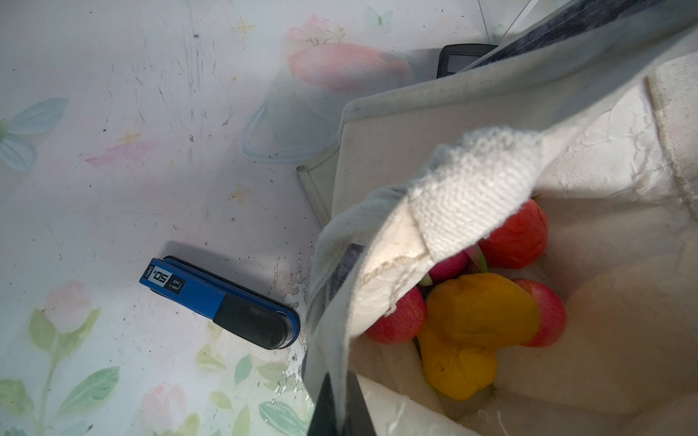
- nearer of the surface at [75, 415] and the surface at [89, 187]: The surface at [75, 415].
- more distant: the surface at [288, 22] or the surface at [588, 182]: The surface at [288, 22].
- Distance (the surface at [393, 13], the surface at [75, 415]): 599 mm.
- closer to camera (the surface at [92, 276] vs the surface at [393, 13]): The surface at [92, 276].
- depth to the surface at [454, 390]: 191 mm.
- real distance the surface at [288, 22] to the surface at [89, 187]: 315 mm.
